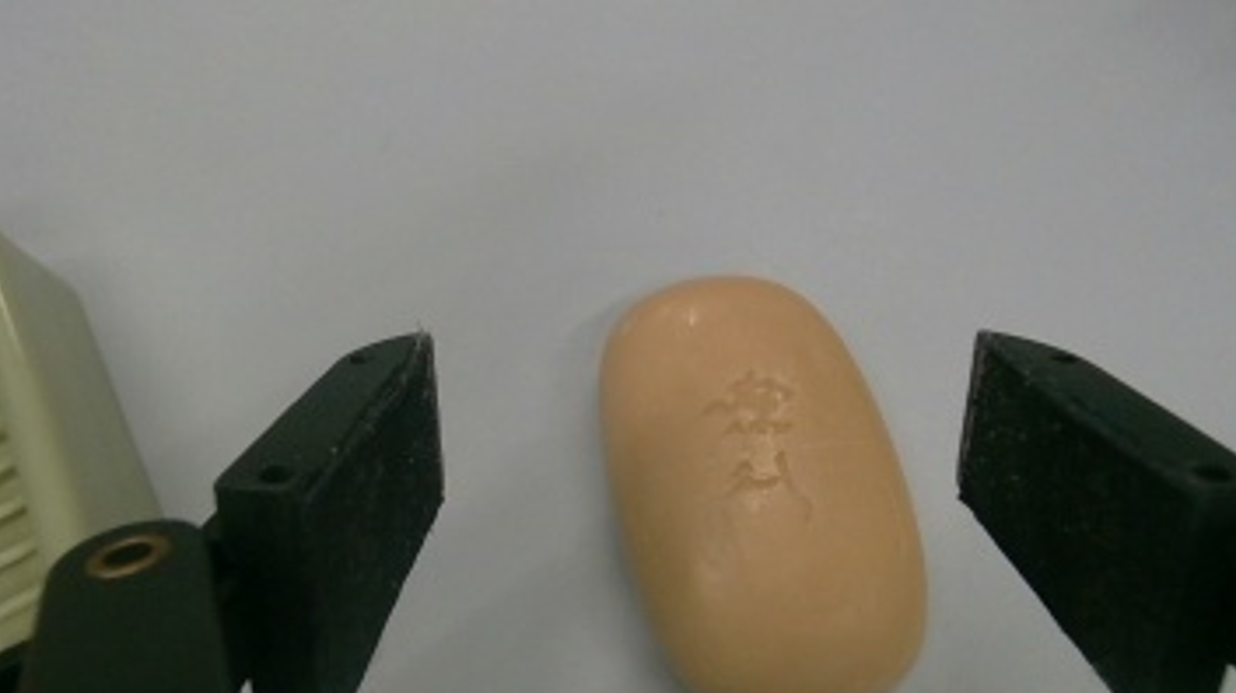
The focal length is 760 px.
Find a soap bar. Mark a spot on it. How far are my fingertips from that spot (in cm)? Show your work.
Where the fingertips would meet: at (688, 386), depth ≈ 11.4 cm
Soap bar: at (754, 470), depth ≈ 14.1 cm
Ahead = object depth - fingertip depth = 14.1 - 11.4 = 2.7 cm
Right of the fingertips ≈ 1.5 cm
Down from the fingertips ≈ 1.7 cm
Total distance = √(ahead² + right² + down²) = √(2.7² + 1.5² + 1.7²) = 3.5 cm
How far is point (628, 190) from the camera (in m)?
0.209
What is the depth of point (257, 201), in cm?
20.4
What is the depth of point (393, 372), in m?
0.087
